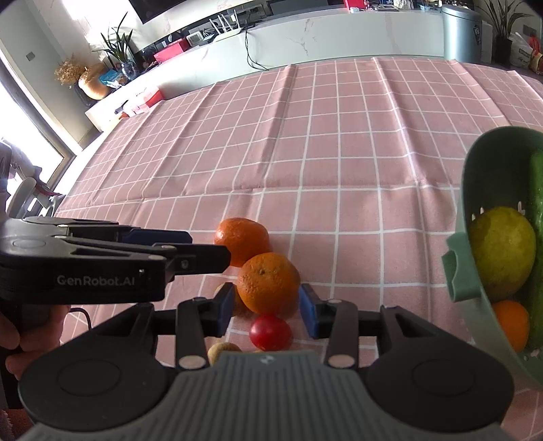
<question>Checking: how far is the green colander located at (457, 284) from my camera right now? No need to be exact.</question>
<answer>9 centimeters</answer>
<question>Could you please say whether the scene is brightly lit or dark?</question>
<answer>It is brightly lit.</answer>
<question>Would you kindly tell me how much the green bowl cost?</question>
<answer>Sorry, the photo can't show that.</answer>
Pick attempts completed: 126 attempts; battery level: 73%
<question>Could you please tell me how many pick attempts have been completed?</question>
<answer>126 pick attempts have been completed.</answer>
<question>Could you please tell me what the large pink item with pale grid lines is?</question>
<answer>It looks like a checked tablecloth covering the table.</answer>
